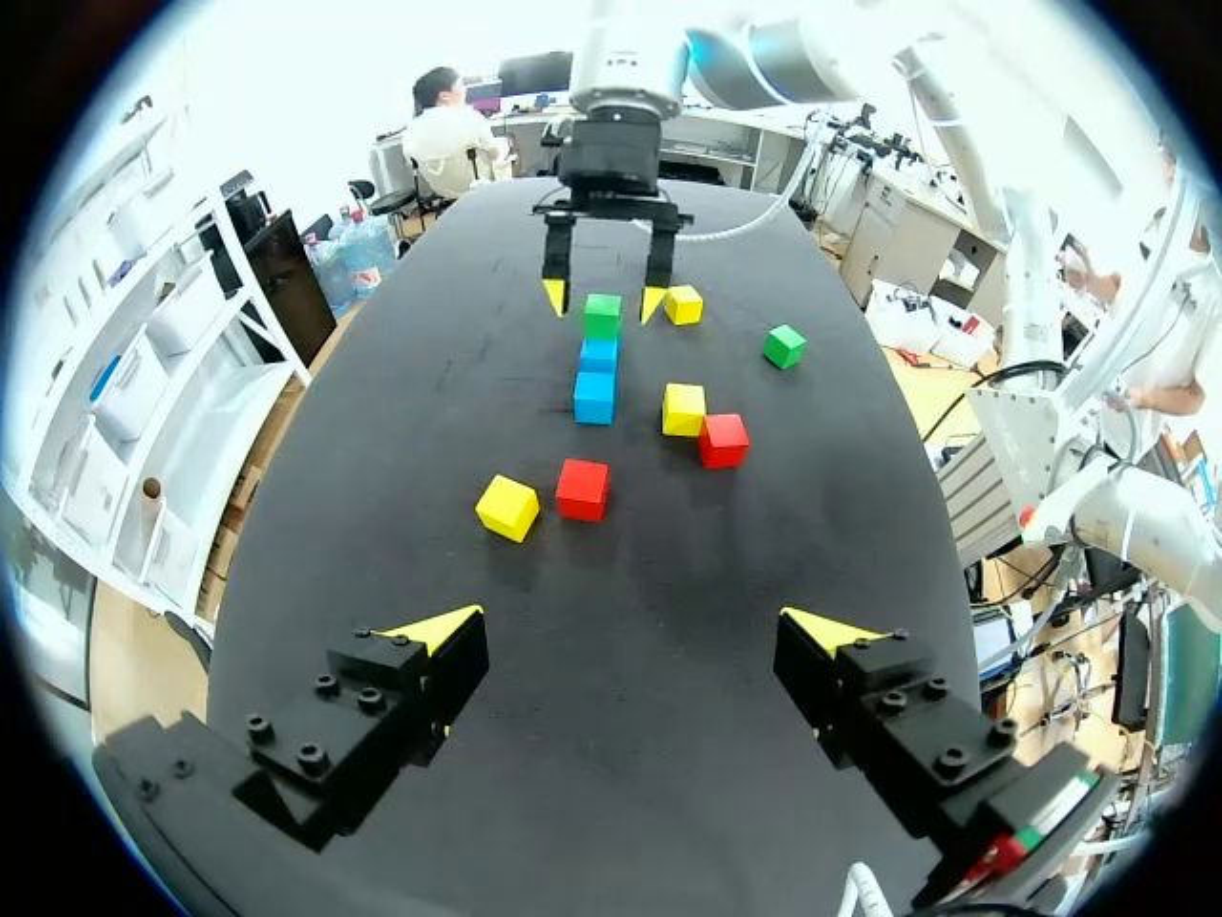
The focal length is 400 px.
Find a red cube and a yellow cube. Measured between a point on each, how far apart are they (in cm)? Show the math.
Red cube: pixel (583, 486), depth ≈ 26.7 cm
Yellow cube: pixel (506, 507), depth ≈ 25.5 cm
Offset in the image plane ≈ 5.2 cm
Depth offset = 26.7 - 25.5 = 1.2 cm
Straight-line distance = √(offset in the image plane² + depth offset²) = √(5.2² + 1.2²) = 5.3 cm
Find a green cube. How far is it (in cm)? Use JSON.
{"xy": [787, 344], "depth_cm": 36.0}
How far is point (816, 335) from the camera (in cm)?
42.5
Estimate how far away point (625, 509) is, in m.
0.293
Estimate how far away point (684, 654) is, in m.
0.237
